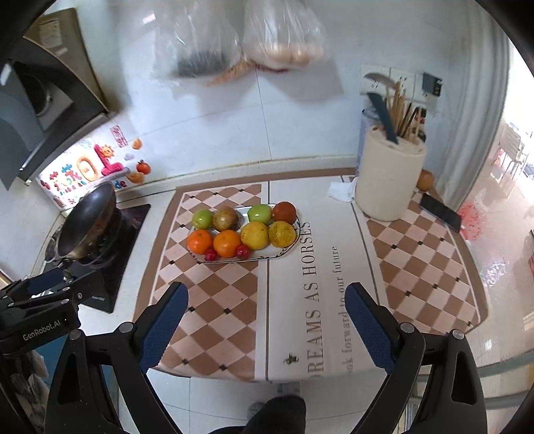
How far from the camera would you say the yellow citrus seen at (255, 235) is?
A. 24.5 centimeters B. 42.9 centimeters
B.

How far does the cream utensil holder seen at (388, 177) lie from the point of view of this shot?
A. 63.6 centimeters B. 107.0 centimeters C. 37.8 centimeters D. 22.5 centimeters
C.

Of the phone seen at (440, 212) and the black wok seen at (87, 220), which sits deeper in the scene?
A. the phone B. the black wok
B.

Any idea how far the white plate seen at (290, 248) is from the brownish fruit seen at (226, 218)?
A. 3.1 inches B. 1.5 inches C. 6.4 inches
C.

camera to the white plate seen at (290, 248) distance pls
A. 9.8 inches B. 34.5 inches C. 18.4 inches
C.

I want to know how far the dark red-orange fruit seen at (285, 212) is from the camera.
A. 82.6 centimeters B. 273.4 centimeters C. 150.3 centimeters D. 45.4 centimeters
D.

